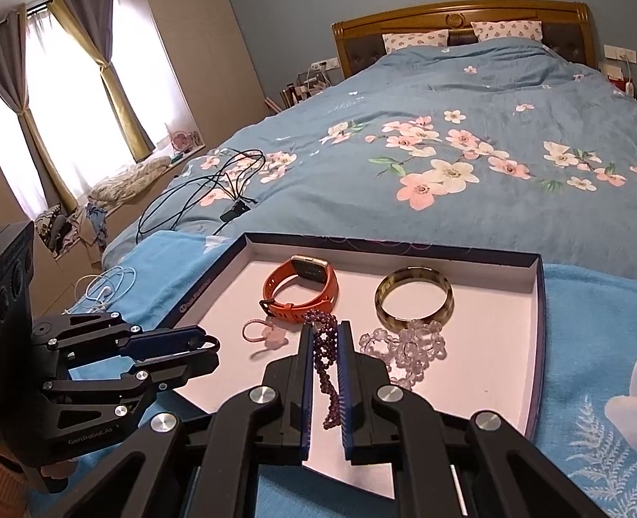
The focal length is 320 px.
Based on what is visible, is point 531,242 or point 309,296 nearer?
point 309,296

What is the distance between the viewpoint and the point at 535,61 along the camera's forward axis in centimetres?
106.4

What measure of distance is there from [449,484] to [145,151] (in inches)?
107.38

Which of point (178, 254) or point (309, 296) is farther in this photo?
point (178, 254)

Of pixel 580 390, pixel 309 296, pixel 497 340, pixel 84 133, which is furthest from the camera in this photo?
pixel 84 133

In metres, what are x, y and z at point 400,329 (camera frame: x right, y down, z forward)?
(0.060, 0.051, 0.224)

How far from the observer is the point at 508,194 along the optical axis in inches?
16.46

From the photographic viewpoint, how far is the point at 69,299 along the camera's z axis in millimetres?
1616

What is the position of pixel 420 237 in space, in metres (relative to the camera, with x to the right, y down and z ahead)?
(0.140, -0.030, 0.421)

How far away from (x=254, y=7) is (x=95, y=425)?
9.922 feet

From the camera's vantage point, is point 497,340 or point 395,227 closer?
point 497,340

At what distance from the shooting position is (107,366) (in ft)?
0.937

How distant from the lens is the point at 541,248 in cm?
32.7

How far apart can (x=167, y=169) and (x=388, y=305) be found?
2.322 meters

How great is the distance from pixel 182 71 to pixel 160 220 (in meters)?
1.864

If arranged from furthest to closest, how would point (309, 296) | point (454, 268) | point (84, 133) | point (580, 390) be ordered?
point (84, 133) → point (309, 296) → point (454, 268) → point (580, 390)

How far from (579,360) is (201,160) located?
1241 mm

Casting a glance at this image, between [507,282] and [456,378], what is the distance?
0.091 m

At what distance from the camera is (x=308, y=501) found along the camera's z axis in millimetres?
148

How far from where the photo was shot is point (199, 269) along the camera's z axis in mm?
367

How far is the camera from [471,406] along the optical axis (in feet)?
0.538

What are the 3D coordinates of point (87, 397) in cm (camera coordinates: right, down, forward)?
(-12.2, 7.3, 12.4)

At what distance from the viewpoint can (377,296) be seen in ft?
0.815
